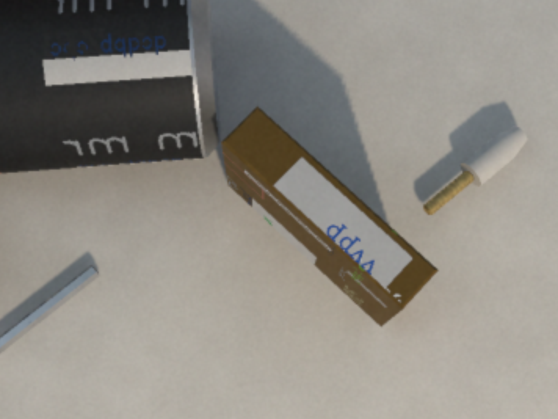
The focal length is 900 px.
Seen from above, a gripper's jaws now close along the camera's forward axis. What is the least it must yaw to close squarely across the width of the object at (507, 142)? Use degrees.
39°
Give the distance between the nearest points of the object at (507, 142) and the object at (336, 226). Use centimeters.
2.1 cm
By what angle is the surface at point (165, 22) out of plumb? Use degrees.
88°
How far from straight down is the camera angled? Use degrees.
13°
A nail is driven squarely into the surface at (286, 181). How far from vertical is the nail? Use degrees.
0°
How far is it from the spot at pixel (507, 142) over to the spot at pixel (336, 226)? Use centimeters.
7.4 cm
